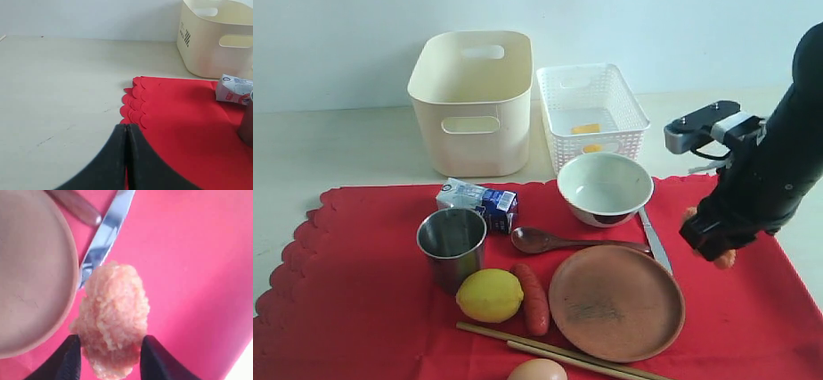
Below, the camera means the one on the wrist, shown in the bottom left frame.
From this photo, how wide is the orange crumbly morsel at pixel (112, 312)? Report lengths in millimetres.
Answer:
35 mm
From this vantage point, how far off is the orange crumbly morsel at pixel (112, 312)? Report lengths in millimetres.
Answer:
103 mm
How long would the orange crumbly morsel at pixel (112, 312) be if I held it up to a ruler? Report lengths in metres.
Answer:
0.059 m
